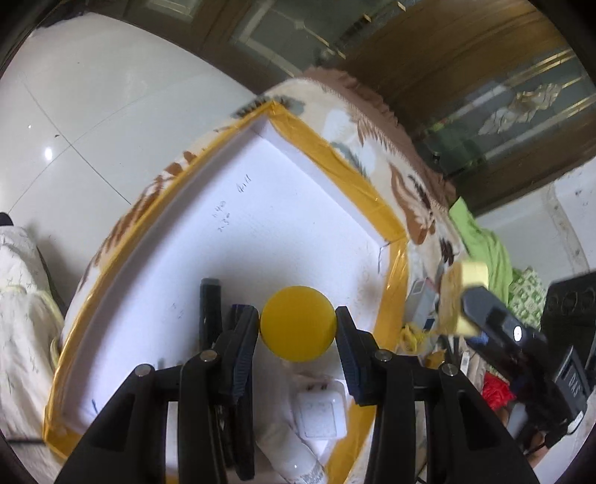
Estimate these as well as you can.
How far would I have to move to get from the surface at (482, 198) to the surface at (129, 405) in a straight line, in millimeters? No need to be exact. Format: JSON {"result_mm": 1320}
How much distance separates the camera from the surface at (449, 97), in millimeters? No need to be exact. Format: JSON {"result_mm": 607}
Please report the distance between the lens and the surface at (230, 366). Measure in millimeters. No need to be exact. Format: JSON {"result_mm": 76}
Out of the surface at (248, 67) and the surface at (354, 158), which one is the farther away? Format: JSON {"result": "surface at (248, 67)"}
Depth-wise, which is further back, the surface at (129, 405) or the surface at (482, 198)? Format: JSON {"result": "surface at (482, 198)"}
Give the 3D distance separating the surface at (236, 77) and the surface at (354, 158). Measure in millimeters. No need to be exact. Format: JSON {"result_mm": 969}
